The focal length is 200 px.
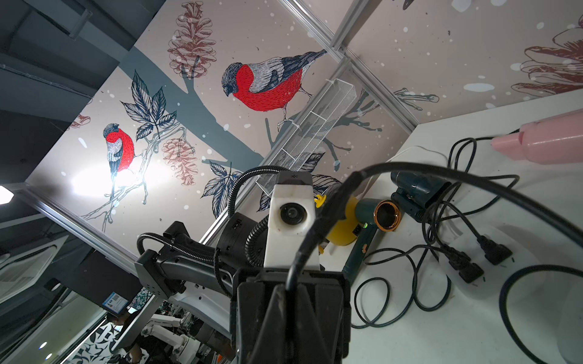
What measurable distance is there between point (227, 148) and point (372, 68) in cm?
58.8

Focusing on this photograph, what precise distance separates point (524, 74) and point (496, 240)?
14.94 inches

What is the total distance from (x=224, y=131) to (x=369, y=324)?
0.675m

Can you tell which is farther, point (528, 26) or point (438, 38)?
point (438, 38)

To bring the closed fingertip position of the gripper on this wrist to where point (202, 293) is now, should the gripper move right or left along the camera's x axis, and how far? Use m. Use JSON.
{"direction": "left", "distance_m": 0.176}

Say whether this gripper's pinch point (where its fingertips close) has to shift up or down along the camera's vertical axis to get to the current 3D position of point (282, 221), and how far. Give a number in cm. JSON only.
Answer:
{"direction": "up", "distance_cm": 2.2}

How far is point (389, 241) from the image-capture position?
1.679 feet

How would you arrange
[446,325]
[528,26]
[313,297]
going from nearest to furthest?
1. [313,297]
2. [446,325]
3. [528,26]

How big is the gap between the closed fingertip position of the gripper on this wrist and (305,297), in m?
0.013

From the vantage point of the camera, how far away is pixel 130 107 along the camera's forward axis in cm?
69.7

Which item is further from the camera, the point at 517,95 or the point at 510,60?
the point at 517,95

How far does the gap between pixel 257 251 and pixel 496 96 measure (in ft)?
2.207

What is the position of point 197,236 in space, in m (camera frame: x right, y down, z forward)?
(-0.345, 0.198, 0.762)

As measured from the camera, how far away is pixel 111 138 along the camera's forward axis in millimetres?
699

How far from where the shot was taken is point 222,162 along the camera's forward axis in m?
0.749

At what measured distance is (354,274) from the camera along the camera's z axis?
52.1 cm

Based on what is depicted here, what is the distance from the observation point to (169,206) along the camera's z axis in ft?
2.432

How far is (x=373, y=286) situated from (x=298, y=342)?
479mm

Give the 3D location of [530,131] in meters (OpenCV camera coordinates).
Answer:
(0.378, -0.070, 0.320)

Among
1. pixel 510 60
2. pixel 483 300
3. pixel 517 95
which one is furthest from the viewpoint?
pixel 517 95

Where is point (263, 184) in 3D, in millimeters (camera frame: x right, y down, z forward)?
(-91, 16, 717)

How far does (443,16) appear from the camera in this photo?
0.461 metres

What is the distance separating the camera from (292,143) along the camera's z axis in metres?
0.710

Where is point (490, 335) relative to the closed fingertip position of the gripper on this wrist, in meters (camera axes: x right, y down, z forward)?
(0.262, 0.139, 0.172)

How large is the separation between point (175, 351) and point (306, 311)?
1479mm

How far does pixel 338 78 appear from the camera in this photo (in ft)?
2.357

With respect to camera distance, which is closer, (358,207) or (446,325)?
(446,325)
